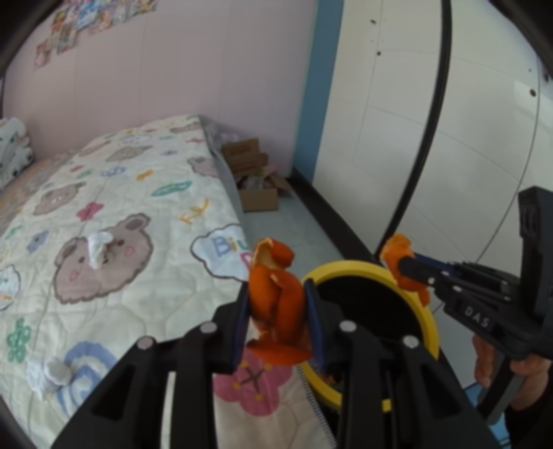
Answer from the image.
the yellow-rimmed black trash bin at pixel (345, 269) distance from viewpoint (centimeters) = 37.1
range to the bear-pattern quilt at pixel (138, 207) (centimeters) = 39.5
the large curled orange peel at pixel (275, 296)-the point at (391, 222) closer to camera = large curled orange peel at pixel (275, 296)
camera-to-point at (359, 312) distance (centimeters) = 40.0
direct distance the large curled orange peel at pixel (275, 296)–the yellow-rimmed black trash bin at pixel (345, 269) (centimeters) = 29.9
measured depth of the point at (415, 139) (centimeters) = 61.8
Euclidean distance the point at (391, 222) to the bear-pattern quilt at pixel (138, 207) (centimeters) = 90.4
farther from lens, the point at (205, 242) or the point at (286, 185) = point at (286, 185)
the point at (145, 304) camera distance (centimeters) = 22.6
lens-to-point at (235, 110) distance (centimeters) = 134.9
